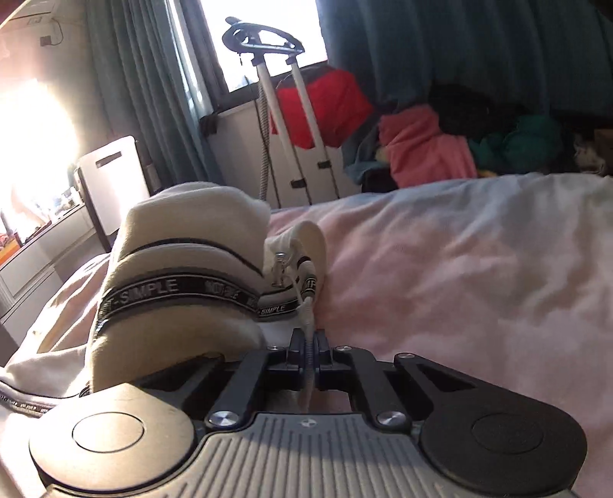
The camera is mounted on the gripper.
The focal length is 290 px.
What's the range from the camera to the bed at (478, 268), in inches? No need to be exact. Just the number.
6

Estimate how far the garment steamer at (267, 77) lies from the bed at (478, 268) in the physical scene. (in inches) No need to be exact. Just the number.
30

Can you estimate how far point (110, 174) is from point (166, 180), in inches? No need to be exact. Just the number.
19

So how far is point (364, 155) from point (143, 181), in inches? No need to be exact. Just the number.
37

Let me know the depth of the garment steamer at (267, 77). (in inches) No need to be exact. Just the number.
26

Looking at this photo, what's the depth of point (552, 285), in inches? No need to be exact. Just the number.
5

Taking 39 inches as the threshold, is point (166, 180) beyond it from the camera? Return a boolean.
True

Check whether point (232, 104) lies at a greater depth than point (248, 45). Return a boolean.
True

